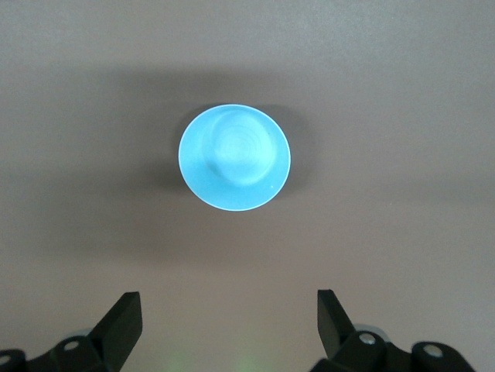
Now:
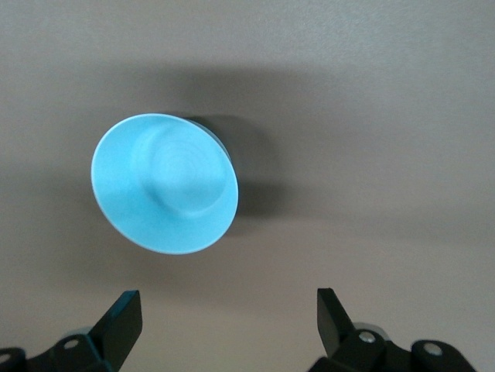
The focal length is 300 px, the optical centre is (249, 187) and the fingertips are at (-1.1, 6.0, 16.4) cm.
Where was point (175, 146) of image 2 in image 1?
[234, 129]
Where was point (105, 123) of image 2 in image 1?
[169, 115]
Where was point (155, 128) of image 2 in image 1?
[219, 116]
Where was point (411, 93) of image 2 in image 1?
[411, 83]
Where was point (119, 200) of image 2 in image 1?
[193, 171]
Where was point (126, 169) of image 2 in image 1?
[196, 148]
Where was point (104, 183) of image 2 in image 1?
[184, 158]
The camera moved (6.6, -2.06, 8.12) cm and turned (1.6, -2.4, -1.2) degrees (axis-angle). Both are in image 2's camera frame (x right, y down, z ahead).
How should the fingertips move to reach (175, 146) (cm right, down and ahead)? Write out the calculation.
Same point in image 1: (234, 129)
Lens distortion: small
Without the rotation = (234, 129) rotated by (-1.6, 2.4, 1.2) degrees = (248, 138)
Shift in x = 248 - 175 = 73 px
Pixels from centre = 248 - 249 = -1 px
Depth = (focal length × move right - pixels from centre × move ahead) / shift = (300 × 6.6 - (-1) × 8.12) / 73 = (1980 - (-8.12)) / 73 = 1988.12 / 73 = 27.2 cm
Right of the camera = (x - centre x) × depth / focal length = (175 - 249) × 27.2 / 300 = -6.7 cm
Down from the camera = (y - centre y) × depth / focal length = (146 - 187) × 27.2 / 300 = -3.7 cm
From the fingertips = (right, down, depth) - fingertips = (-6.7, -3.7, 27.2) - (-1.1, 6.0, 16.4) = (-5.6, -9.7, 10.8) cm
Between the fingers? no
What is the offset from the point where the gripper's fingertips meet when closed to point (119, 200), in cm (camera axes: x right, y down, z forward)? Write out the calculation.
Same point in image 1: (193, 171)
Lens distortion: small
Without the rotation = (193, 171) rotated by (-1.6, 2.4, 1.2) degrees = (206, 178)
Shift in x = 206 - 119 = 87 px
Pixels from centre = 206 - 249 = -43 px
Depth = (focal length × move right - pixels from centre × move ahead) / shift = (300 × 6.6 - (-43) × 8.12) / 87 = (1980 - (-349.16)) / 87 = 2329.16 / 87 = 26.8 cm
Right of the camera = (x - centre x) × depth / focal length = (119 - 249) × 26.8 / 300 = -11.6 cm
Down from the camera = (y - centre y) × depth / focal length = (200 - 187) × 26.8 / 300 = 1.2 cm
From the fingertips = (right, down, depth) - fingertips = (-11.6, 1.2, 26.8) - (-1.1, 6.0, 16.4) = (-10.5, -4.8, 10.4) cm
Between the fingers? no
